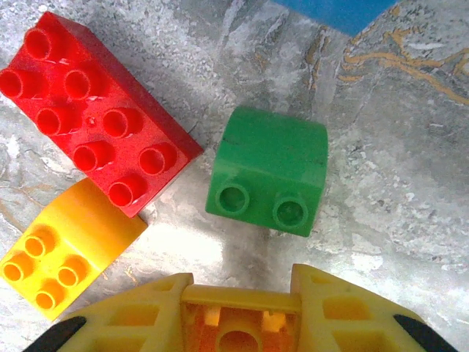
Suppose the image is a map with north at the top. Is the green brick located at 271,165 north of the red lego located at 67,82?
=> no
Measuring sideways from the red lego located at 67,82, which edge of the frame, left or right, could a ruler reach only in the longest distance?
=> right
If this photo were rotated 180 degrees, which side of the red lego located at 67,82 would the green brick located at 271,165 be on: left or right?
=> left
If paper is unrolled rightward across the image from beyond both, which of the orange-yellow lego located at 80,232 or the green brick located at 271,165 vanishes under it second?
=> the green brick
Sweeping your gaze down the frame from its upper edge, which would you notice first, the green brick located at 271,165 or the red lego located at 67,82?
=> the red lego
